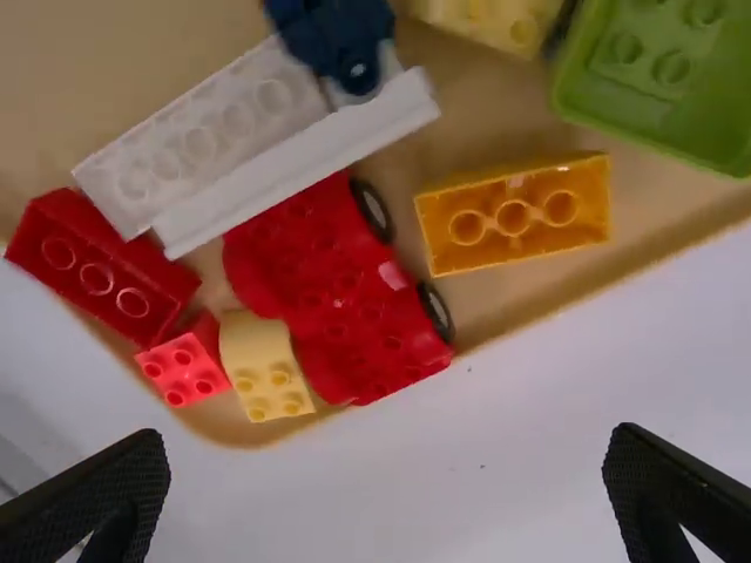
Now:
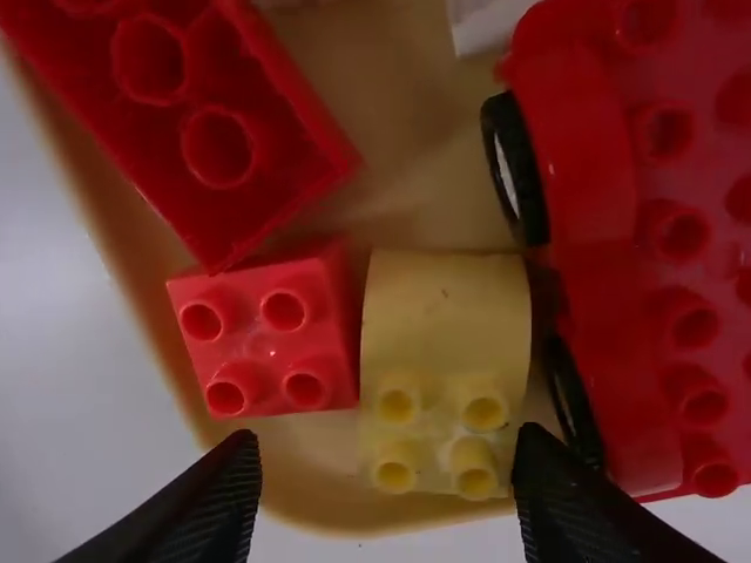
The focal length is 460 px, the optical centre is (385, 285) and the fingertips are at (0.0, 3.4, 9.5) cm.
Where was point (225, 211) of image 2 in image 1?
[145, 324]
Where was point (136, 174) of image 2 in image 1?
[104, 319]
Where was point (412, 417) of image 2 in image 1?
[253, 388]
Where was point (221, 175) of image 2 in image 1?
[137, 312]
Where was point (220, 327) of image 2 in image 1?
[160, 370]
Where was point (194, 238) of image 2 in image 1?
[136, 338]
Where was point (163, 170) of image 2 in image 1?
[115, 315]
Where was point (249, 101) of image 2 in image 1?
[138, 283]
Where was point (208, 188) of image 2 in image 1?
[134, 318]
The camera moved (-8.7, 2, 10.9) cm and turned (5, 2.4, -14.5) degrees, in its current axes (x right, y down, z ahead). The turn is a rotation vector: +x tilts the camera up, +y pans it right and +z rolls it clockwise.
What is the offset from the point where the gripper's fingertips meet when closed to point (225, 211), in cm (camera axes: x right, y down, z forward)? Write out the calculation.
Same point in image 1: (145, 324)
Lens distortion: small
Without the rotation = (145, 324) rotated by (-5, -2.4, 14.5) degrees = (111, 300)
Shift in x = 111 − 225 = -114 px
Pixels from centre = 111 − 385 = -274 px
Depth = (focal length × move right − pixels from centre × move ahead) / shift = (460 × (-8.7) − (-274) × 10.9) / (-114) = (-4002 − (-2986.6)) / (-114) = -1015.4 / (-114) = 8.9 cm
Right of the camera = (x − centre x) × depth / focal length = (225 − 385) × 8.9 / 460 = -3.1 cm
Down from the camera = (y − centre y) × depth / focal length = (211 − 285) × 8.9 / 460 = -1.4 cm
From the fingertips = (right, down, depth) − fingertips = (-3.1, -1.4, 8.9) − (0.0, 3.4, 9.5) = (-3.1, -4.8, -0.6) cm
Would closing now pinch that exact spot? no
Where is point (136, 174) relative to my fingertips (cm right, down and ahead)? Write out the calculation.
Same point in image 1: (104, 319)
Lens distortion: small
Without the rotation = (104, 319) rotated by (-5, -2.4, 14.5) degrees = (71, 284)
Shift in y = 284 − 174 = 110 px
Pixels from centre = 284 − 285 = -1 px
Depth = (focal length × move down − pixels from centre × move ahead) / shift = (460 × 2 − (-1) × 10.9) / 110 = (920 − (-10.9)) / 110 = 930.9 / 110 = 8.5 cm
Right of the camera = (x − centre x) × depth / focal length = (136 − 385) × 8.5 / 460 = -4.6 cm
Down from the camera = (y − centre y) × depth / focal length = (174 − 285) × 8.5 / 460 = -2.1 cm
From the fingertips = (right, down, depth) − fingertips = (-4.6, -2.1, 8.5) − (0.0, 3.4, 9.5) = (-4.6, -5.5, -1.0) cm
Would closing now pinch that exact spot? no
